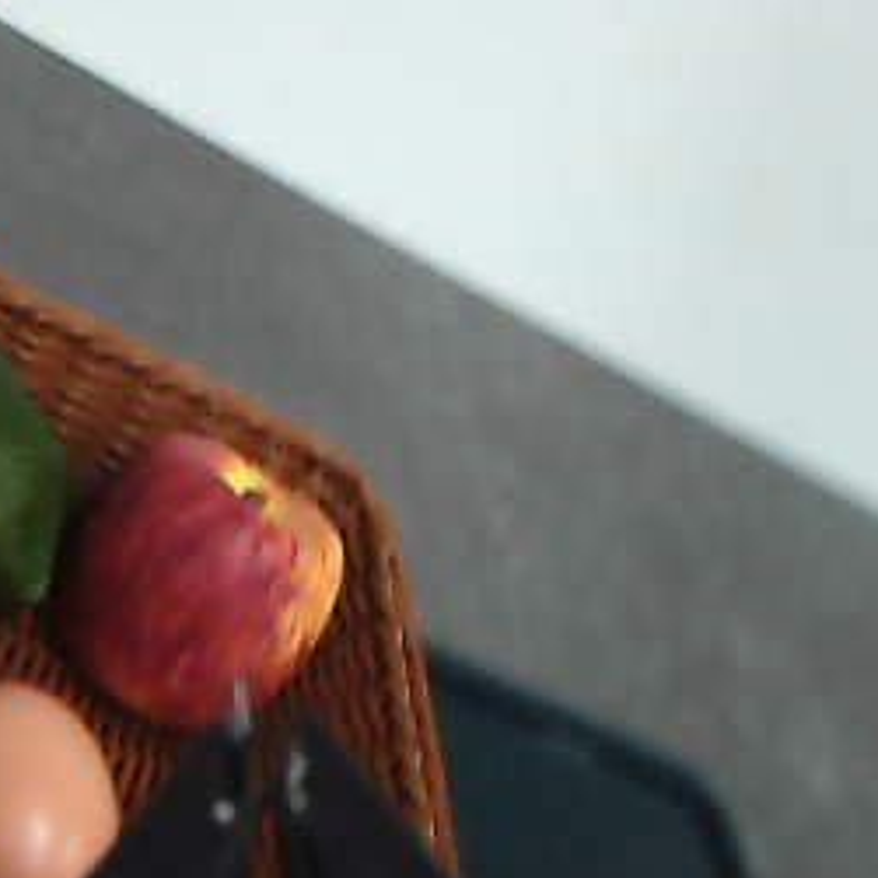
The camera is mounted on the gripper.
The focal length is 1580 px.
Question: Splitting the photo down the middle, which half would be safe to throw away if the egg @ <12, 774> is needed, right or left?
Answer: Right

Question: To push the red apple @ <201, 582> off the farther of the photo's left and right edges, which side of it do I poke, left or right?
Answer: Left

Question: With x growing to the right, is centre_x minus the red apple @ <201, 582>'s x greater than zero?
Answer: Yes

